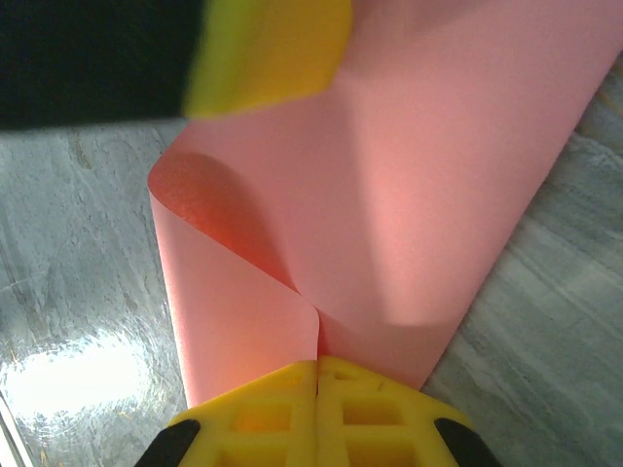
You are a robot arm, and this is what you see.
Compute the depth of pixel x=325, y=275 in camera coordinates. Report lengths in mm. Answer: Approx. 94 millimetres.
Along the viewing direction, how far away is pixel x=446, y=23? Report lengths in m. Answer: Approx. 0.073 metres.
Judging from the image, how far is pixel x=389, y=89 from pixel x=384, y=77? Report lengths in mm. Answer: Approx. 3 millimetres.
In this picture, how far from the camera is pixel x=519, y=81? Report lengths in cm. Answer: Approx. 6.7 centimetres.
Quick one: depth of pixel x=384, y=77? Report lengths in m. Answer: Approx. 0.081 metres.
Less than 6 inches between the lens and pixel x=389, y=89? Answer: Yes.
